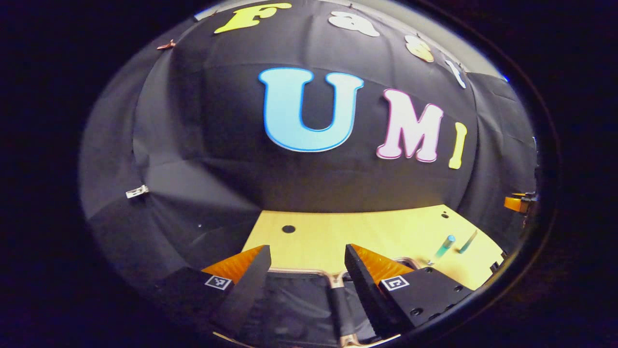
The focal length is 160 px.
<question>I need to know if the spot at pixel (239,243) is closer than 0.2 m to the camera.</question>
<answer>no</answer>
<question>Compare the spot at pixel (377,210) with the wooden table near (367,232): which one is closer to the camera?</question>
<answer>the wooden table near (367,232)</answer>
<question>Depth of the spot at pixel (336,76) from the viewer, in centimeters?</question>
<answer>roughly 40.3 cm</answer>
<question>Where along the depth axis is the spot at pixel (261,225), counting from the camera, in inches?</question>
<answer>roughly 21.0 in</answer>
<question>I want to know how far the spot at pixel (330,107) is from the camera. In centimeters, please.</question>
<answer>roughly 44.9 cm</answer>
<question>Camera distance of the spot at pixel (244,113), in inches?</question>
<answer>roughly 17.1 in</answer>
